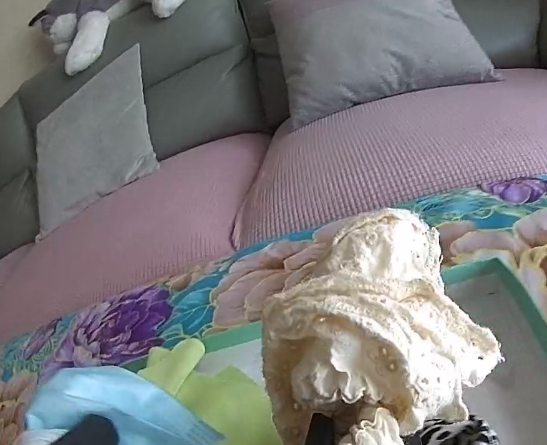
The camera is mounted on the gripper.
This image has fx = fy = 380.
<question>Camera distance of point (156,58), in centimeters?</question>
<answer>Roughly 96 centimeters.</answer>
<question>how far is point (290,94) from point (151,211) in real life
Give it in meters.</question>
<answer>About 0.34 meters, straight-line.</answer>
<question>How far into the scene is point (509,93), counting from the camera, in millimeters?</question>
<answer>Its depth is about 539 millimeters.</answer>
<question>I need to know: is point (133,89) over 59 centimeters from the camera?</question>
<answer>Yes.</answer>
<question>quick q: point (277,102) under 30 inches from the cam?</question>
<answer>No.</answer>
